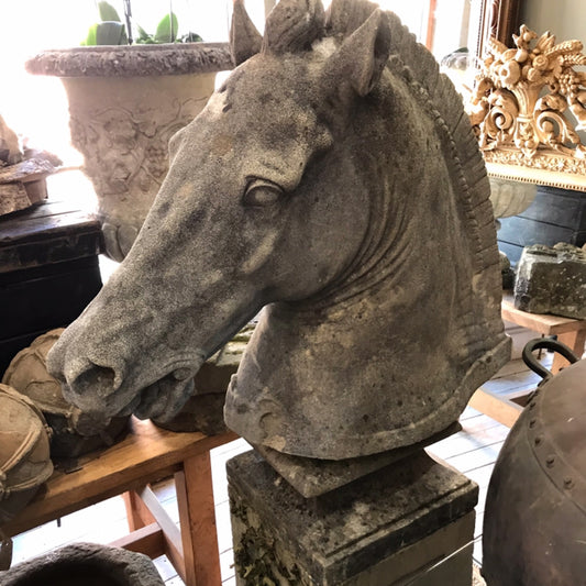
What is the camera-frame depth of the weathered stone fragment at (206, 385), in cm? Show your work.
Opposite edges: (255, 323), (168, 430)
True size parallel to the image plane ≈ 28.6 cm
Size in pixels = √((255 − 168)² + (430 − 323)²) = 138 px
Focal length ≈ 590 px
Distance = focal length × true size / size in pixels = 590 × 28.6 / 138 = 122.3 cm
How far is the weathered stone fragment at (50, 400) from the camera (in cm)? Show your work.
Opposite edges: (34, 339), (105, 448)
True size parallel to the image plane ≈ 26.1 cm
Size in pixels = √((105 − 34)² + (448 − 339)²) = 130 px
Distance = focal length × true size / size in pixels = 590 × 26.1 / 130 = 118.5 cm
